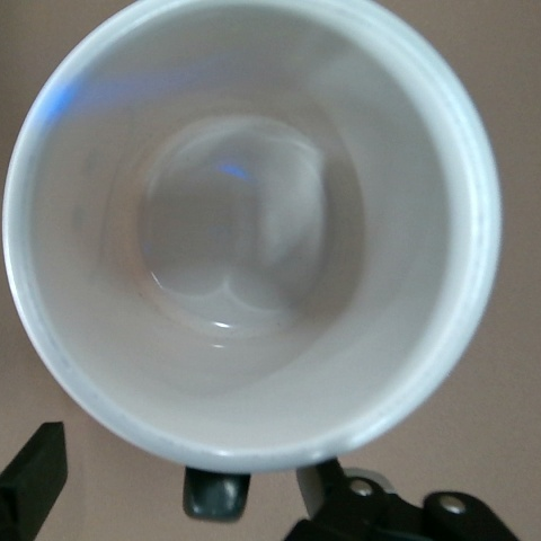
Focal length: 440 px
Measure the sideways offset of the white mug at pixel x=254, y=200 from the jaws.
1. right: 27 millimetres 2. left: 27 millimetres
1
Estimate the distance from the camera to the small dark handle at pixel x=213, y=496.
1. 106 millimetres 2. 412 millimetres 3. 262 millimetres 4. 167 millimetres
1
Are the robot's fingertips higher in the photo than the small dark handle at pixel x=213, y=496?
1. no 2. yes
2
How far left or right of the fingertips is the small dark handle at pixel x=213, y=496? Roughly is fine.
right: 11 millimetres
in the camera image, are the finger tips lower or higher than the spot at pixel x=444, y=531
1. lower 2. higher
2
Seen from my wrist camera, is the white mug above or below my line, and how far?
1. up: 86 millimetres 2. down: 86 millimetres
1
